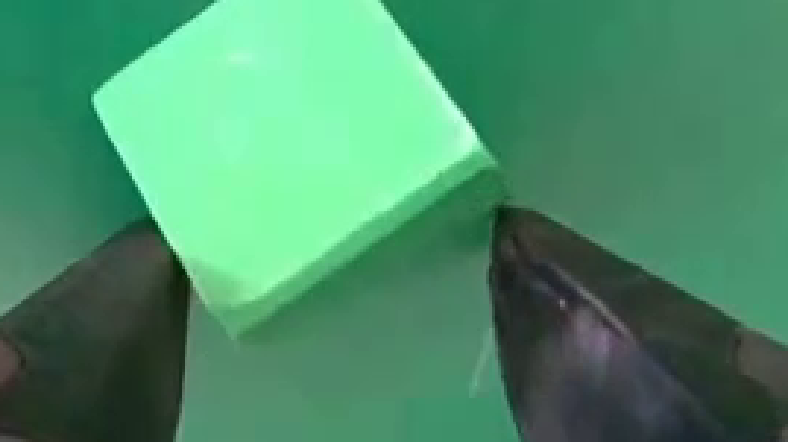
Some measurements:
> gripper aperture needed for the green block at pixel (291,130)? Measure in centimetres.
around 3.0 cm
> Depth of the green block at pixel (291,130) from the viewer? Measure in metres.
around 0.092 m
